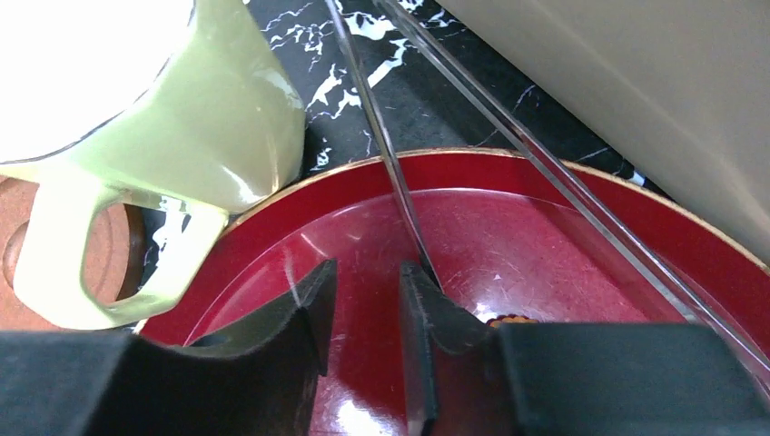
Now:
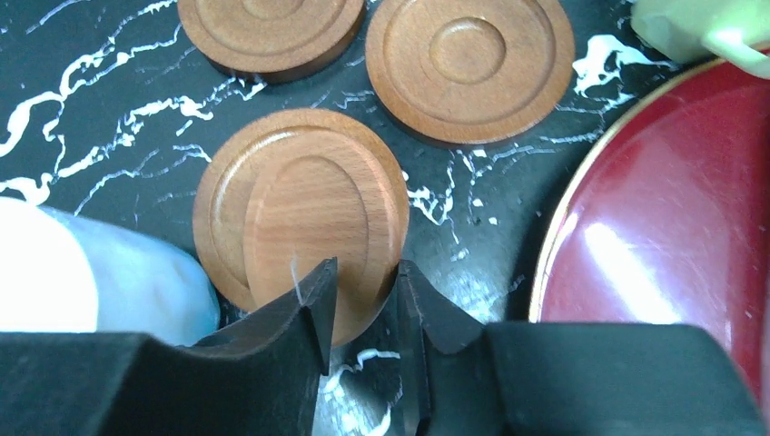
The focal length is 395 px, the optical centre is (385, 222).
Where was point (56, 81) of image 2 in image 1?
out of view
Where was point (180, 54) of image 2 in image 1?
out of view
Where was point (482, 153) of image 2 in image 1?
hidden
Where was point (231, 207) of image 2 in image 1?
out of view
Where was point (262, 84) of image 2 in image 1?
out of view
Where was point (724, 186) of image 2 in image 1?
hidden
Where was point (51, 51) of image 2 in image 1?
out of view
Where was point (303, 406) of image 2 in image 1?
on the gripper
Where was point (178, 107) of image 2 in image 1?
out of view
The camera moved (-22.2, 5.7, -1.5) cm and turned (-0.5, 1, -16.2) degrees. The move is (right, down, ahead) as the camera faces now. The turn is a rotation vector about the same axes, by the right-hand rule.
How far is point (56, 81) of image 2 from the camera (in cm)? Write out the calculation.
Same point in image 1: out of view, so can't triangulate
Depth ≈ 23.3 cm
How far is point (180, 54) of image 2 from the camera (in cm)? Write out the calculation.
Same point in image 1: out of view, so can't triangulate
Depth ≈ 23.1 cm
